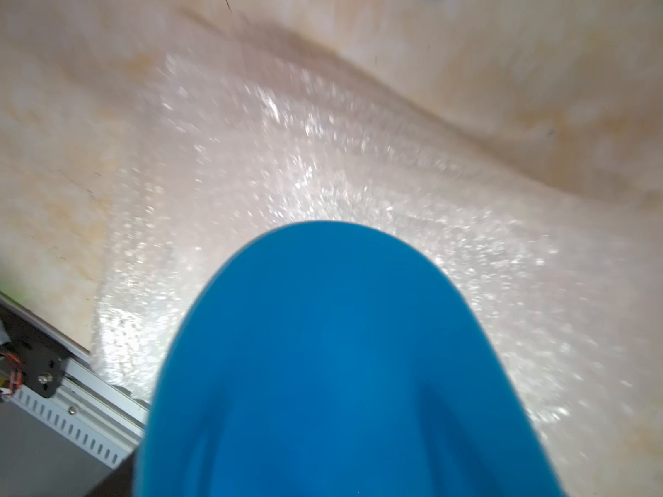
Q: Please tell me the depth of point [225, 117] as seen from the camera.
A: Roughly 23.0 centimeters.
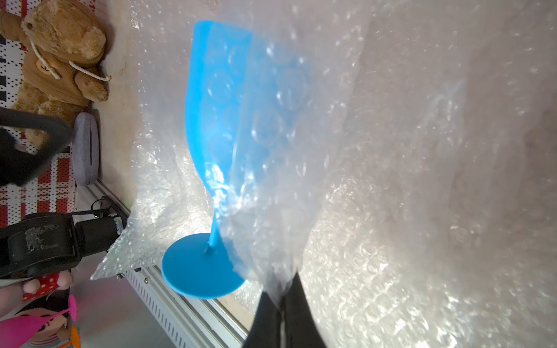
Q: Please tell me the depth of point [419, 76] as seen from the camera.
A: Roughly 14.0 centimeters.
